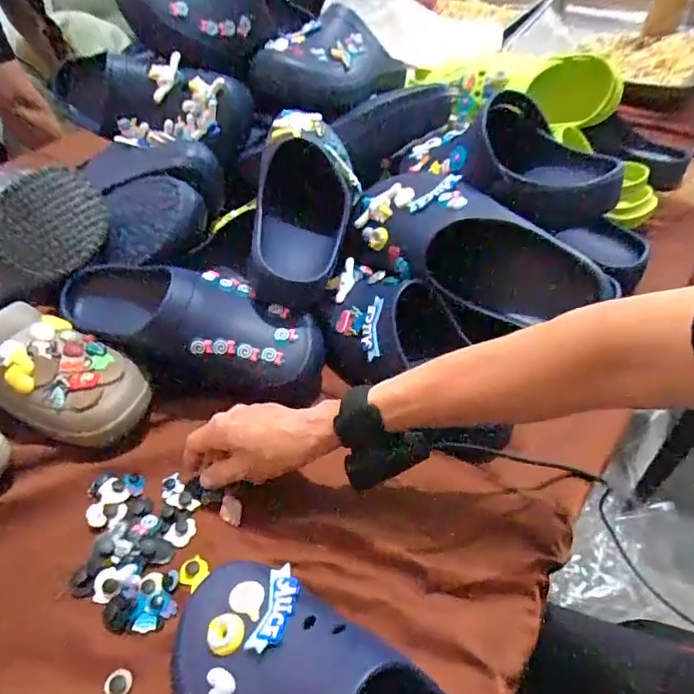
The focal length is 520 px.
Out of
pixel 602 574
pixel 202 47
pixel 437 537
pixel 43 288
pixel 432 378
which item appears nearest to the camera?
pixel 432 378

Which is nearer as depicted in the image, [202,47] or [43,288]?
[43,288]

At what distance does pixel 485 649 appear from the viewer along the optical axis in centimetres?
36.0

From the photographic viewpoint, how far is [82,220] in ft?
1.985

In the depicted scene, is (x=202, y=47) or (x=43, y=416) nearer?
(x=43, y=416)

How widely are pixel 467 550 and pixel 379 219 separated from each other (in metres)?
0.372

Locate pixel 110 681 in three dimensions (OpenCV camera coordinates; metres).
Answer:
(-0.168, 0.240, 0.351)

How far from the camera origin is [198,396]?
538mm

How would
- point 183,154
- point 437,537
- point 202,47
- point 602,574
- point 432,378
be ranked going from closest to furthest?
point 432,378, point 437,537, point 183,154, point 202,47, point 602,574

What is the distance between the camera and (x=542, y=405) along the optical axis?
1.129 ft

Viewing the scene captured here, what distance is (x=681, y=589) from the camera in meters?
0.916

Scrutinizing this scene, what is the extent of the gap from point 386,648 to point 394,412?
0.157m

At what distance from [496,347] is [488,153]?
1.026 ft

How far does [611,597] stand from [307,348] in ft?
2.397

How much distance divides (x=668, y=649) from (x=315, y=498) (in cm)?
37.8

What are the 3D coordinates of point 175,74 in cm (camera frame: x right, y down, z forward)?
(-21.4, -33.6, 69.9)

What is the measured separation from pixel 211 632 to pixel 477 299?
386mm

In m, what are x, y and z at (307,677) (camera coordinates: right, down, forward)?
(-0.023, 0.199, 0.293)

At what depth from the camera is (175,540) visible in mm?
437

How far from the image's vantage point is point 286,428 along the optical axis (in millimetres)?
404

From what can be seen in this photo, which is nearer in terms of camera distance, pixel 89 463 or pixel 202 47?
pixel 89 463

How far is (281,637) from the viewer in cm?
30.9

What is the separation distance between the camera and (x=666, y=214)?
754 millimetres
